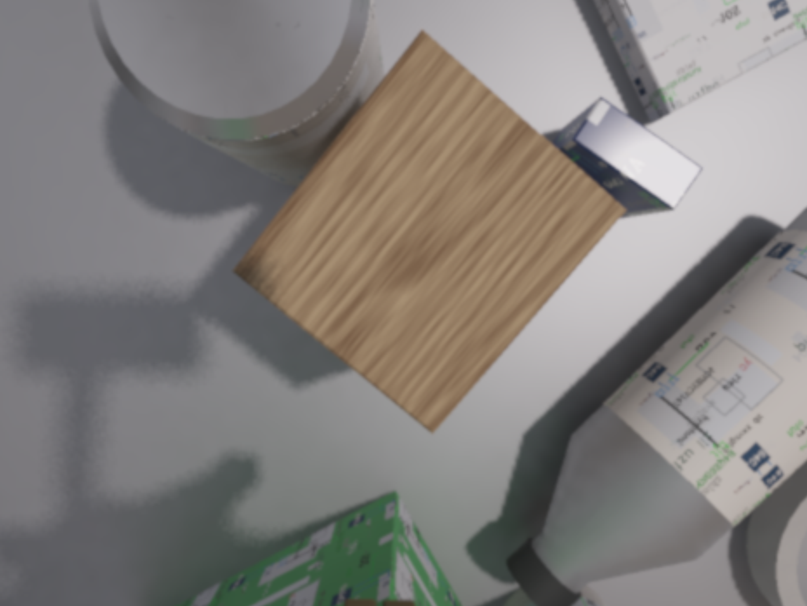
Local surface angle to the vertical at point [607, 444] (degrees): 27
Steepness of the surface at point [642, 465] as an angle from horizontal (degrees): 36
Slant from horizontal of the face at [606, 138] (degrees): 0
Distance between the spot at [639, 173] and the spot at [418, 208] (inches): 4.4
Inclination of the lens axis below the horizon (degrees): 85
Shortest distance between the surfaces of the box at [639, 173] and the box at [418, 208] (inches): 1.0
